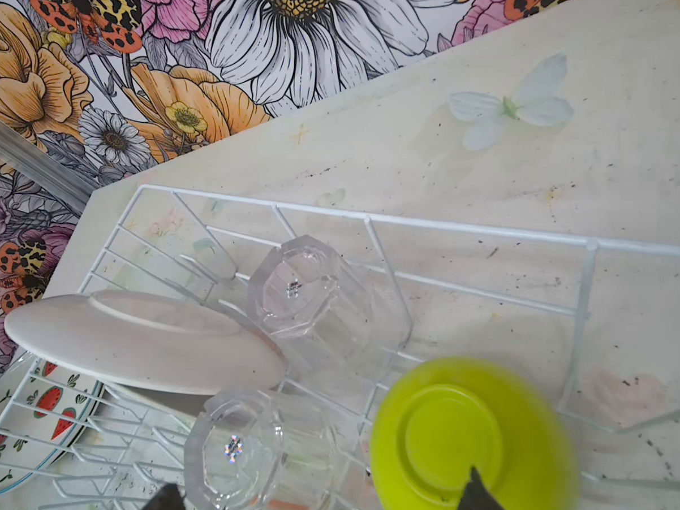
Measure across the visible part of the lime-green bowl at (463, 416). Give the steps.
Real size ≈ 9.9 cm
Edge pixels: (374, 482), (569, 440)
Size in pixels = √((569 - 374)² + (482 - 440)²) = 199 px
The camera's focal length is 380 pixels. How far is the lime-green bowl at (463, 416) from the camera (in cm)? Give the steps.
Distance from the camera = focal length × real size / size in pixels = 380 × 9.9 / 199 = 18.9 cm
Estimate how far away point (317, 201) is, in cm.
43.0
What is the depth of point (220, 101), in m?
0.570
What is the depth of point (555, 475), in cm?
17.4
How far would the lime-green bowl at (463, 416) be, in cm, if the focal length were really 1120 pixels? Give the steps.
Distance from the camera = focal length × real size / size in pixels = 1120 × 9.9 / 199 = 55.7 cm
